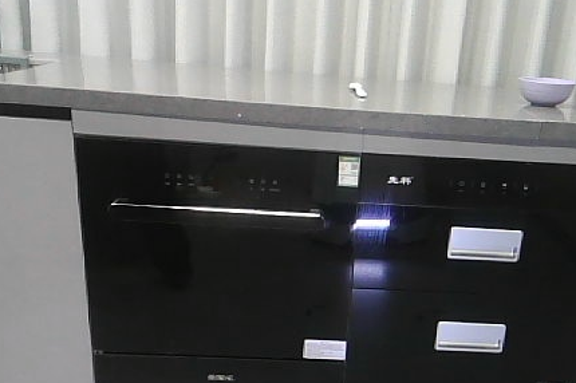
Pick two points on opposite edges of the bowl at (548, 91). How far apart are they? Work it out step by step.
True span ≈ 11.8 cm
Edge pixels: (519, 90), (571, 93)
Apparent span = √((571 - 519)² + (93 - 90)²) = 52 px
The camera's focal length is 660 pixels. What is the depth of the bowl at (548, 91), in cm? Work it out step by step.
Depth = focal length × true span / apparent span = 660 × 11.8 / 52 = 149.8 cm
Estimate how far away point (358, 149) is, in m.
1.380
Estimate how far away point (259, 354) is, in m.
1.558
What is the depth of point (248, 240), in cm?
144.3
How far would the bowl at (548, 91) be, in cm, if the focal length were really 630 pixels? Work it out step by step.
Depth = focal length × true span / apparent span = 630 × 11.8 / 52 = 143.0 cm
